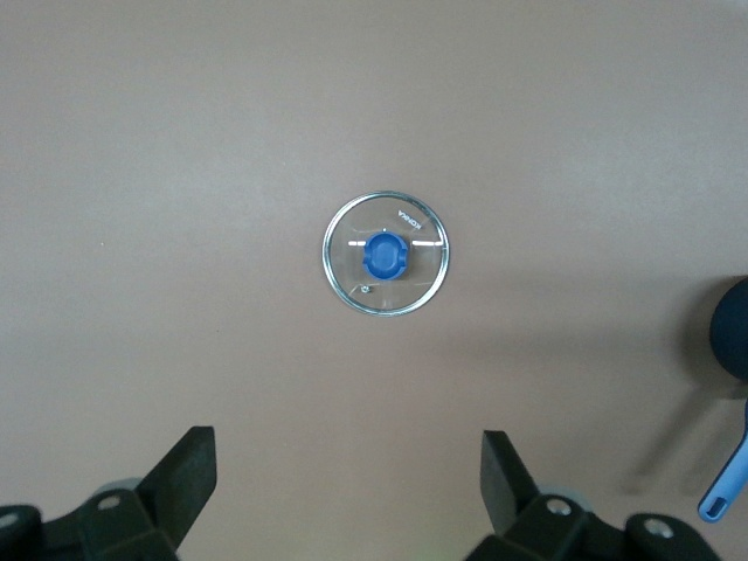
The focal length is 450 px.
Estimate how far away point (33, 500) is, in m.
0.698
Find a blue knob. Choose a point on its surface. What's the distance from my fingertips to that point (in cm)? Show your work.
Where the fingertips would meet: pixel (349, 456), depth ≈ 16.4 cm
Blue knob: pixel (386, 250), depth ≈ 56.7 cm
Forward = object depth − fingertip depth = 56.7 − 16.4 = 40.3 cm
Right of the fingertips ≈ 2.1 cm
Down from the fingertips ≈ -10.6 cm
Distance = √(forward² + right² + down²) = √(40.3² + 2.1² + (-10.6)²) = 41.7 cm
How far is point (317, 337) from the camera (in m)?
0.647
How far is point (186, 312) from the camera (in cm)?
65.1
